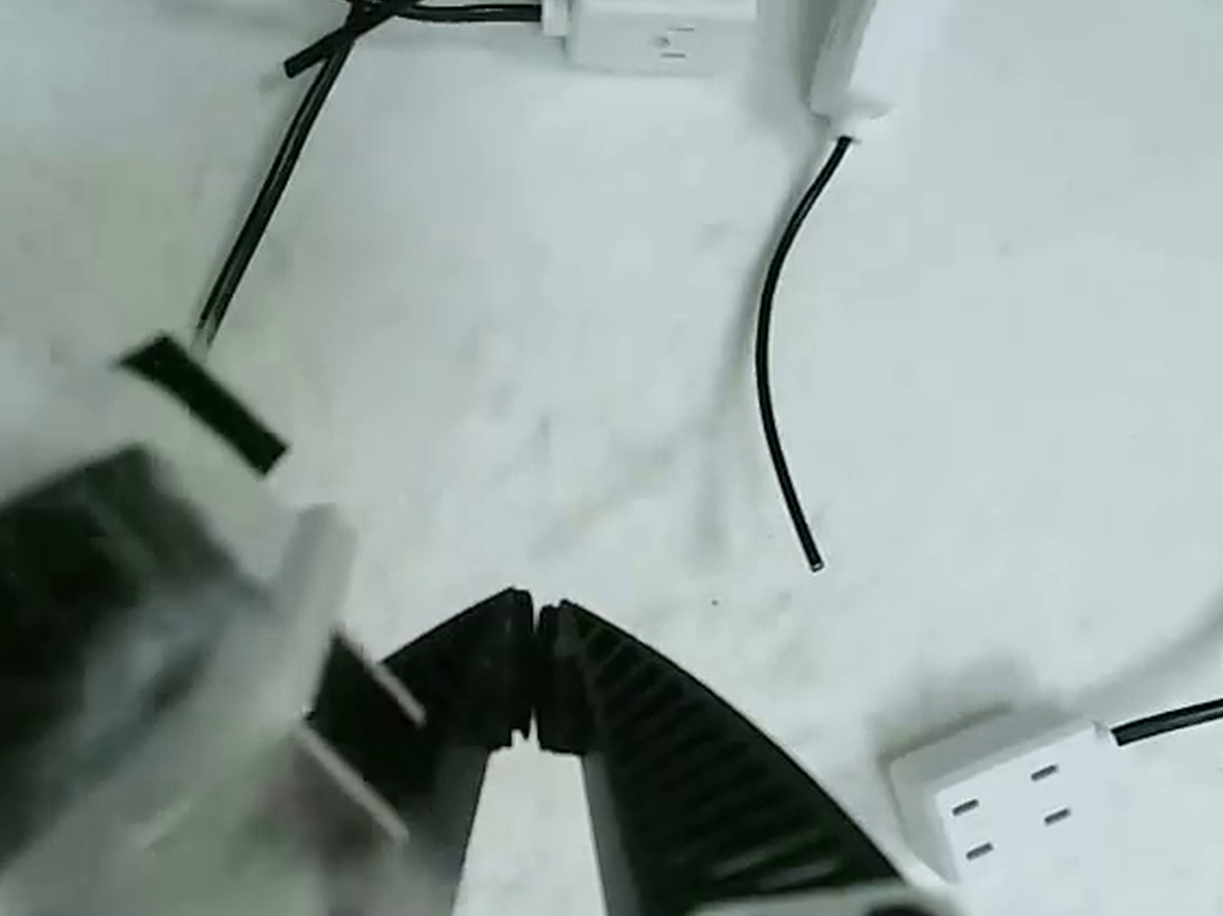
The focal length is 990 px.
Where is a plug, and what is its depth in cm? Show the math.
Position in the image: (995, 795)
Edges: (904, 826), (1103, 756)
Size in pixels = √((1103 − 904)² + (826 − 756)²) = 211 px
Physical size ≈ 5.7 cm
Depth = focal length × physical size ÷ size in pixels = 990 × 5.7 ÷ 211 = 26.7 cm
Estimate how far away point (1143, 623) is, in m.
0.27
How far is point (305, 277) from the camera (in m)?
0.27
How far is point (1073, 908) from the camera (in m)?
0.26
